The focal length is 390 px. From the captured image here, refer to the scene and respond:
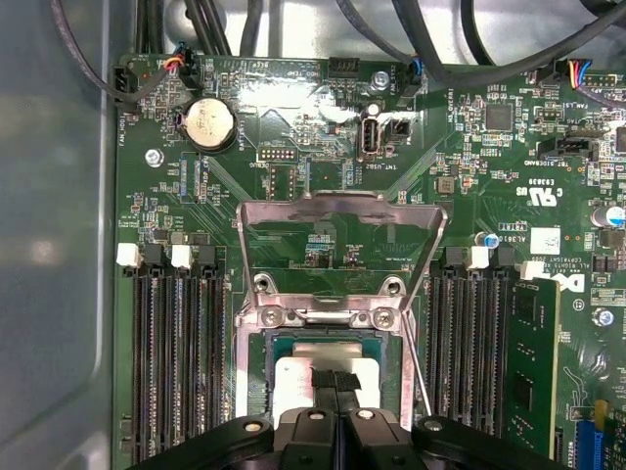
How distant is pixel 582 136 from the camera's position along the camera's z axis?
16.6cm

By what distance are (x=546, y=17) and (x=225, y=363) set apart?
0.216m

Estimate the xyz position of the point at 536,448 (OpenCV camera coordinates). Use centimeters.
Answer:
(8.4, 7.8, 14.3)

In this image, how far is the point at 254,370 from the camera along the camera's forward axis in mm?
164

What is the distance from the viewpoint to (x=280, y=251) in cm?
16.6

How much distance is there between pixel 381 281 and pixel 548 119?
101mm

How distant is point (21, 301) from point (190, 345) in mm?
66

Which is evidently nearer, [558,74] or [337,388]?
[337,388]

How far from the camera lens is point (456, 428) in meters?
0.100

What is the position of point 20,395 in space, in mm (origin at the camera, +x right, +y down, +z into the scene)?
(-87, 46, 114)

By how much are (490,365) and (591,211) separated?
0.081 meters

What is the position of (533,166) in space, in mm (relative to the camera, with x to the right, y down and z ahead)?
(97, -32, 168)

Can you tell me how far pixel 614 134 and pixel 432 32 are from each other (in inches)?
3.63

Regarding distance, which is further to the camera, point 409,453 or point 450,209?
point 450,209

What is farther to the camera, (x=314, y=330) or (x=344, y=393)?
(x=314, y=330)

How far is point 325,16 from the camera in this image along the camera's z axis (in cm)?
17.8

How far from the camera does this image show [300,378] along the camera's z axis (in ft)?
0.512

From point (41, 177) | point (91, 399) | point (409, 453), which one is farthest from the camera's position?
point (91, 399)

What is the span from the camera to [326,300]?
163mm

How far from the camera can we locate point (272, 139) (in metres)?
0.165

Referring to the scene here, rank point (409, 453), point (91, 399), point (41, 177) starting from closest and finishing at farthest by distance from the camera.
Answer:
1. point (409, 453)
2. point (41, 177)
3. point (91, 399)

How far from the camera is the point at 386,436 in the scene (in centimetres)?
9.5

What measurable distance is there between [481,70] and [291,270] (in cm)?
11.8
